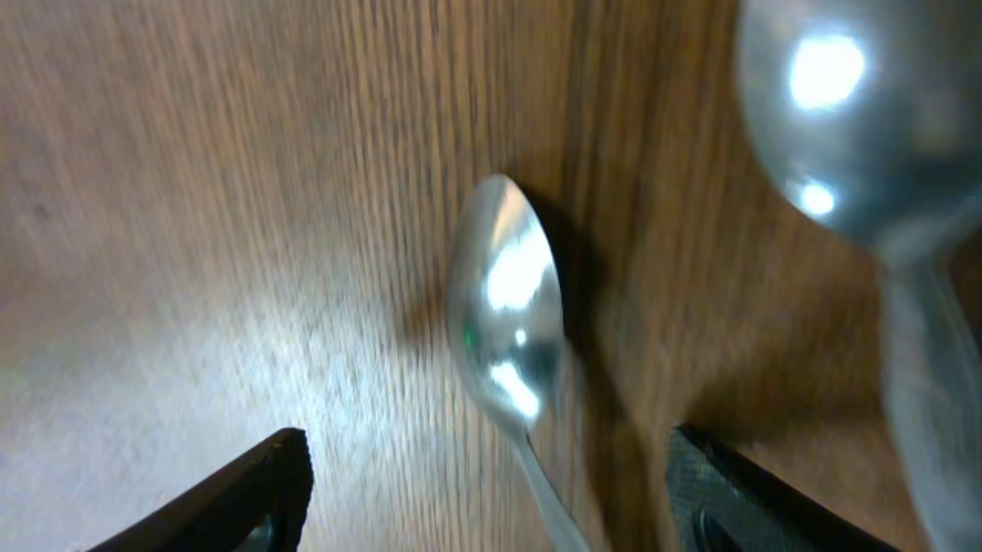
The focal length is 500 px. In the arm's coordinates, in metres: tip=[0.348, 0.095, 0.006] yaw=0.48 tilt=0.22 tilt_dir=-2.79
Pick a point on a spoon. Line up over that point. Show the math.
Spoon: pixel (507, 338)
Spot straight below the gripper: (497, 425)
Error right in the image ≈ 0.003 m
Error up in the image ≈ 0.025 m
Image right, in the arm's axes = (cos(yaw), sin(yaw)) = (cos(0.48), sin(0.48)) = (0.887, 0.462)
Image up, in the arm's axes = (-sin(yaw), cos(yaw)) = (-0.462, 0.887)
Move = error right × image right + error up × image up = 0.003 × (0.887, 0.462) + 0.025 × (-0.462, 0.887) = (-0.009, 0.024) m
New position = tip + move = (0.348, 0.095) + (-0.009, 0.024) = (0.339, 0.119) m
Distance to move = √((-0.009)² + 0.024²) = 0.026 m
Already lined up (within 0.02 m)? 0.026 ≥ 0.02, so no
